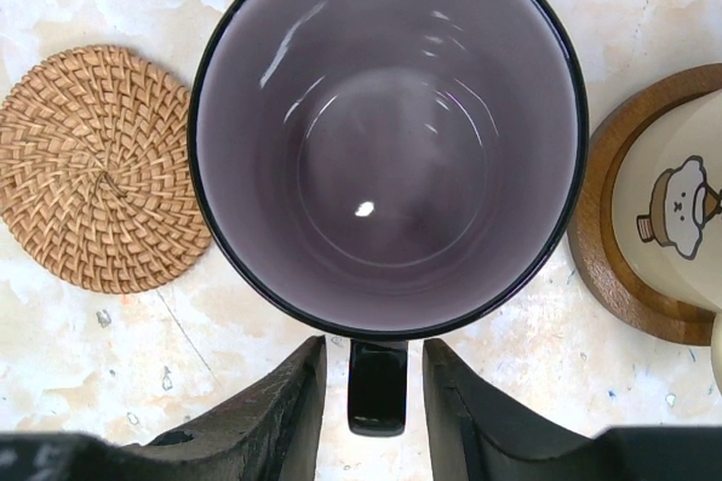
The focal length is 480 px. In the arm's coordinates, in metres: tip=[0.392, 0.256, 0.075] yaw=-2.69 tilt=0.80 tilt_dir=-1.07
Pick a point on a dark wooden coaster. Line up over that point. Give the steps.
Dark wooden coaster: at (674, 321)
Spot straight below the gripper: (375, 348)
Gap right in the image ≈ 0.118 m
Gap up in the image ≈ 0.003 m
Image right, in the arm's axes = (cos(yaw), sin(yaw)) = (cos(-2.69), sin(-2.69)) = (-0.900, -0.436)
Image up, in the arm's axes = (-sin(yaw), cos(yaw)) = (0.436, -0.900)
Move = gap right × image right + gap up × image up = 0.118 × (-0.900, -0.436) + 0.003 × (0.436, -0.900) = (-0.105, -0.054) m
Goal = tip + move = (0.392, 0.256) + (-0.105, -0.054) = (0.287, 0.202) m
Distance to move = √((-0.105)² + (-0.054)²) = 0.118 m
Lined up already (within 0.02 m)? 0.118 ≥ 0.02, so no
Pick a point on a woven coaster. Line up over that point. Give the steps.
Woven coaster: at (98, 201)
Spot straight below the gripper: (375, 348)
Gap right in the image ≈ -0.117 m
Gap up in the image ≈ 0.049 m
Image right, in the arm's axes = (cos(yaw), sin(yaw)) = (cos(-2.69), sin(-2.69)) = (-0.900, -0.436)
Image up, in the arm's axes = (-sin(yaw), cos(yaw)) = (0.436, -0.900)
Move = gap right × image right + gap up × image up = -0.117 × (-0.900, -0.436) + 0.049 × (0.436, -0.900) = (0.127, 0.007) m
Goal = tip + move = (0.392, 0.256) + (0.127, 0.007) = (0.519, 0.263) m
Distance to move = √(0.127² + 0.007²) = 0.127 m
Lined up already (within 0.02 m)? 0.127 ≥ 0.02, so no
